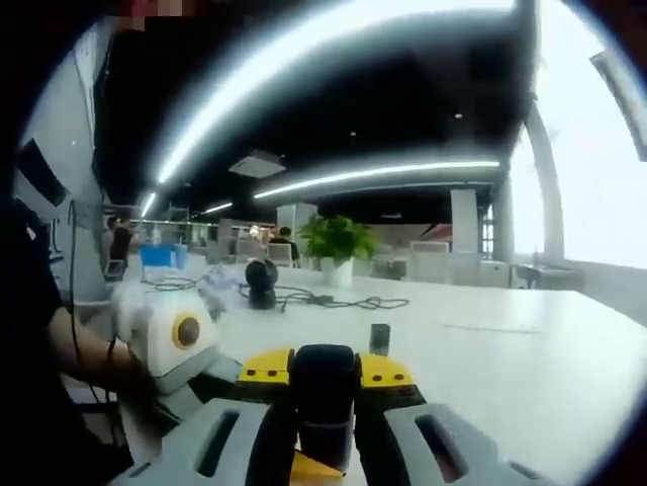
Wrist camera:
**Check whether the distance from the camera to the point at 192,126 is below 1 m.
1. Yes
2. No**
2. No

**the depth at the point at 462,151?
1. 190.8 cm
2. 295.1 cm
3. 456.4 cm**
2. 295.1 cm

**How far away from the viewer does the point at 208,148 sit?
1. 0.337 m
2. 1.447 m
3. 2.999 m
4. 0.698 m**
3. 2.999 m

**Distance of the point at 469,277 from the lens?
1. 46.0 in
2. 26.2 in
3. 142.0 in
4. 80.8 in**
1. 46.0 in

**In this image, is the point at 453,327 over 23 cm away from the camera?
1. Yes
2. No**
1. Yes

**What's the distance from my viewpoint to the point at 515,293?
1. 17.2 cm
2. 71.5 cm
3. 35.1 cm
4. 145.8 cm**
2. 71.5 cm

